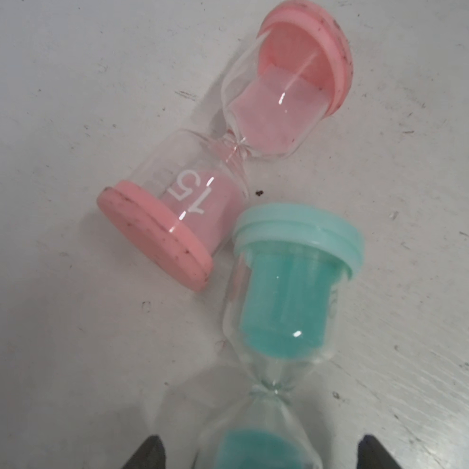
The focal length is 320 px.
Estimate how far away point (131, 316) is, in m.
0.123
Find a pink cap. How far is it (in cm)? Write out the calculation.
Location: (297, 12)
Edge pixels: (263, 22), (351, 79)
Span in pixels = √((351 − 263)² + (79 − 22)²) = 105 px
Physical span ≈ 4.2 cm
Distance = focal length × physical span ÷ span in pixels = 320 × 4.2 ÷ 105 = 12.8 cm
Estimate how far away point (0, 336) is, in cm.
12.0
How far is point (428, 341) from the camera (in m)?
0.122
